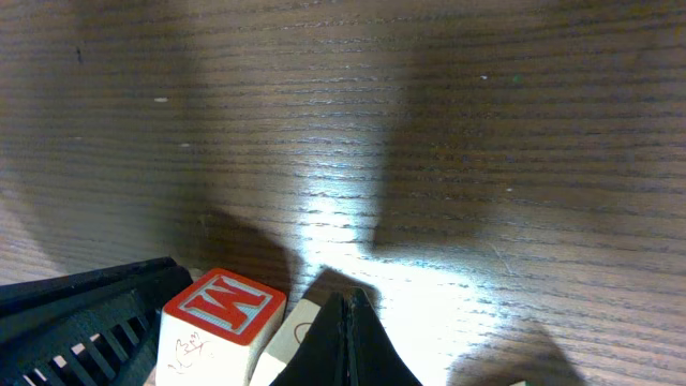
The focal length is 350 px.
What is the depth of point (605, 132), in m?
0.086
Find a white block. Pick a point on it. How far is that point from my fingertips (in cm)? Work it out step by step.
Where the fingertips would meet: pixel (339, 319), depth ≈ 9.5 cm
White block: pixel (222, 317), depth ≈ 10.7 cm
Forward = object depth − fingertip depth = 10.7 − 9.5 = 1.2 cm
Right of the fingertips ≈ -3.6 cm
Down from the fingertips ≈ 0.4 cm
Straight-line distance = √(forward² + right² + down²) = √(1.2² + (-3.6)² + 0.4²) = 3.8 cm
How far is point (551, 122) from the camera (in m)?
0.089
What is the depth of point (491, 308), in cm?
10.5
